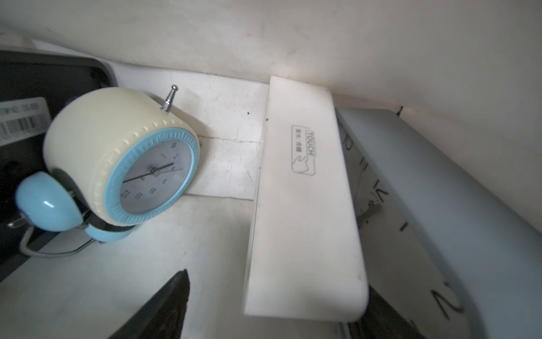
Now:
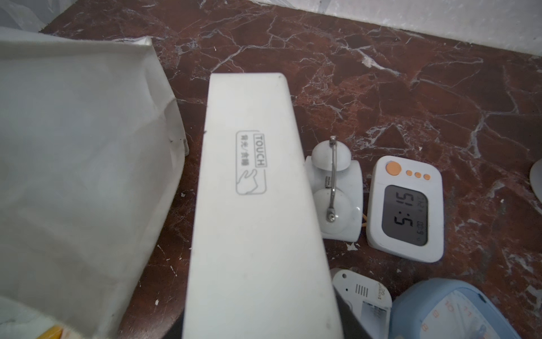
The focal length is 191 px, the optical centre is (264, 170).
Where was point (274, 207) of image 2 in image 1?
moved
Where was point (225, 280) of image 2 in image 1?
moved
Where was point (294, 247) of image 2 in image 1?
moved
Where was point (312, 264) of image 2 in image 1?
moved
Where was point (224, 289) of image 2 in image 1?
moved
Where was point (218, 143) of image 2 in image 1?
moved
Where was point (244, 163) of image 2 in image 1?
moved
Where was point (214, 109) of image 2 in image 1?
moved
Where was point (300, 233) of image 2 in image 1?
moved
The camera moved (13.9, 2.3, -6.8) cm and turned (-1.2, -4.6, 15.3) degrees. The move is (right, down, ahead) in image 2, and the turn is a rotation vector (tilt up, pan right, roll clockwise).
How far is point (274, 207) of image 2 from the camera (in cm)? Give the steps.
Match in image 1: it moved, so can't triangulate
Depth ≈ 7.6 cm
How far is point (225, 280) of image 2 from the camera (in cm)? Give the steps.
Match in image 1: it moved, so can't triangulate
Depth ≈ 6.1 cm
